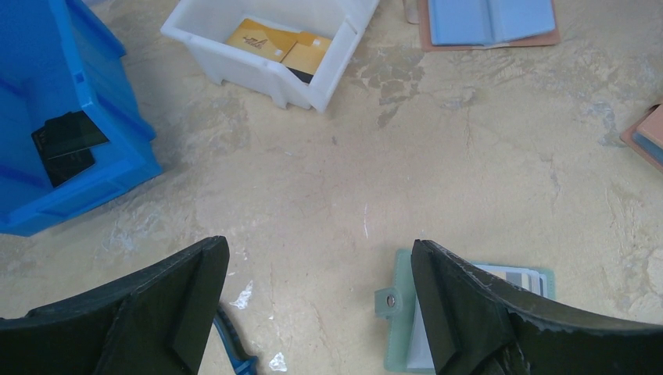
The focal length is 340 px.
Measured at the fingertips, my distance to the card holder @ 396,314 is 177 mm.
